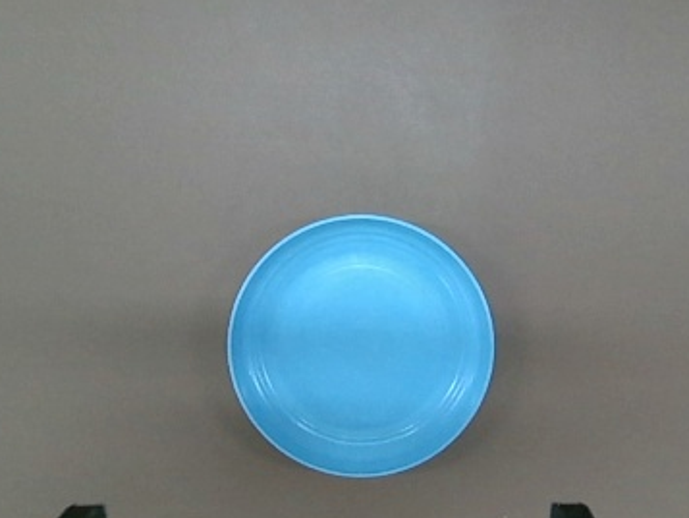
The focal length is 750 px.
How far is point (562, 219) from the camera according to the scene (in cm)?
56.7

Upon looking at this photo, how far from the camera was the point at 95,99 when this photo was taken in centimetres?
56.7

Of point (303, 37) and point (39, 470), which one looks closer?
point (303, 37)

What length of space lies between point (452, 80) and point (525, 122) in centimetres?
6.4

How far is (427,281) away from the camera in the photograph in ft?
1.866

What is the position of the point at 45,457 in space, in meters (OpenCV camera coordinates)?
(-0.233, 0.154, 0.597)

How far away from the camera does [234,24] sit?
559 millimetres

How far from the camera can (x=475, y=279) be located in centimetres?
57.4

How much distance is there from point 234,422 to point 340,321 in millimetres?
115

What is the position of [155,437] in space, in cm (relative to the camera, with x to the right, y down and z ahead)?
(-14.7, 13.9, 59.3)

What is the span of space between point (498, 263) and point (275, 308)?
0.175 metres

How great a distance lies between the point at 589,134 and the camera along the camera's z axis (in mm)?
559

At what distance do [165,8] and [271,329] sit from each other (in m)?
0.253

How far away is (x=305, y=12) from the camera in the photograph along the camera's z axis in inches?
21.90

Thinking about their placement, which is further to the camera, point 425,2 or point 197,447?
point 197,447

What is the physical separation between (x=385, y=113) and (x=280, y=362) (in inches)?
8.09

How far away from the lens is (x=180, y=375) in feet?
1.927

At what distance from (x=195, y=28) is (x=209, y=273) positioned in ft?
0.606

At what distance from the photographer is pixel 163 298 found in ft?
1.908

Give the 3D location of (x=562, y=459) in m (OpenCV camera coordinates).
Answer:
(0.172, 0.157, 0.586)

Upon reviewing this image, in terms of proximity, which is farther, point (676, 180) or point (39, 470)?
point (39, 470)
